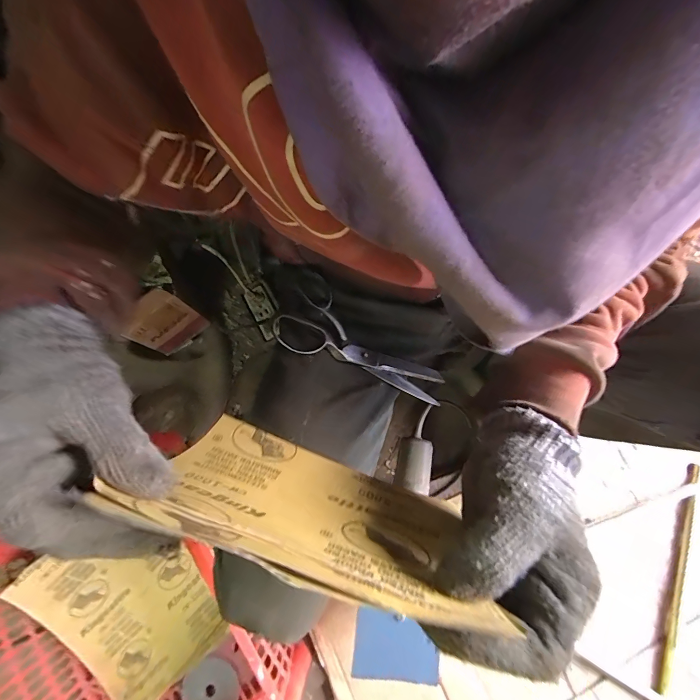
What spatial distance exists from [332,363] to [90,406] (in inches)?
9.09

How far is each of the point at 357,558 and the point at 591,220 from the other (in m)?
0.200

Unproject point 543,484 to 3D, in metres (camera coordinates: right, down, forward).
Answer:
(0.111, 0.077, 0.203)

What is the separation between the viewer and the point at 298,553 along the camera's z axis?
0.629ft

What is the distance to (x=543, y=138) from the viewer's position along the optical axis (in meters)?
0.102

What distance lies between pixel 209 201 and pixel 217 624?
581 mm

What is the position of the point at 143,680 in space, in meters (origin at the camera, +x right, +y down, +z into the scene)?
(-0.303, 0.485, 0.520)

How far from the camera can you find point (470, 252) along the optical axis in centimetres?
12.9

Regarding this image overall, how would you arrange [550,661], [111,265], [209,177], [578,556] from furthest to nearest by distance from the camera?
[209,177] → [111,265] → [578,556] → [550,661]

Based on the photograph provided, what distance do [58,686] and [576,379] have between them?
0.770 metres

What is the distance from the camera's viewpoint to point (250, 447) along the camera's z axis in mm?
317

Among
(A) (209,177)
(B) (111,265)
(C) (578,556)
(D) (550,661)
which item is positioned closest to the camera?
(D) (550,661)

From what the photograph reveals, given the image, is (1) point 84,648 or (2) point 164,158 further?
(1) point 84,648

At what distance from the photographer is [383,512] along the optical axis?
27.5 centimetres

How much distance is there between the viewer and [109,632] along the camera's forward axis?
54.2 cm

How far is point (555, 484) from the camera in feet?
0.679

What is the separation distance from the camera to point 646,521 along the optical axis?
60.3 centimetres

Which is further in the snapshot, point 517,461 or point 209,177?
point 209,177

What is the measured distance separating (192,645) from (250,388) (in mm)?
401

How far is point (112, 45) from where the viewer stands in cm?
19.7

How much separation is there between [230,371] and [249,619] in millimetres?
449

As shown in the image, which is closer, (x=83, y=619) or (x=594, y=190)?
(x=594, y=190)

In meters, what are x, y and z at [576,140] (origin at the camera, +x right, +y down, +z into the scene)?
(0.064, -0.059, 0.100)
